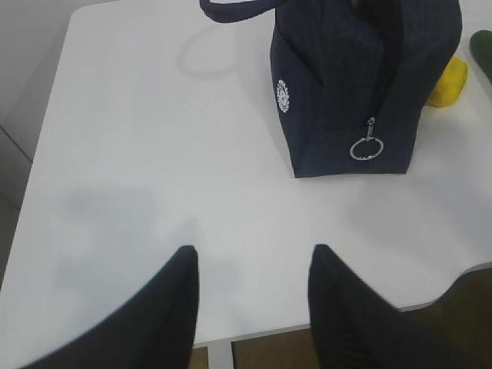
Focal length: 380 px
Question: Relative to the gripper, is the bag at column 361, row 84 on the left?
Answer: nope

Question: If the hand keeps moving straight where it points, how far until the fingertips are level with the bag at column 361, row 84? Round it.
Answer: 8 in

